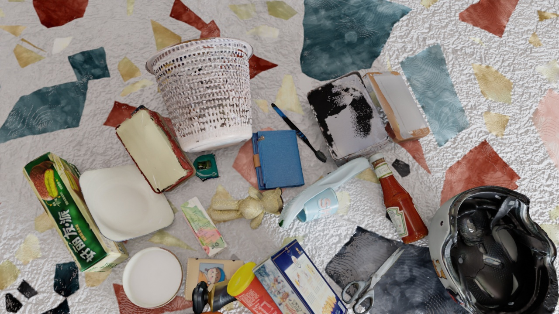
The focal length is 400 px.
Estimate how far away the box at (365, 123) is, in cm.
90.6
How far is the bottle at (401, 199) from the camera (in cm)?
87.8
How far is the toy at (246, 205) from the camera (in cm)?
84.2
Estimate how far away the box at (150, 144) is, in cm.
83.1
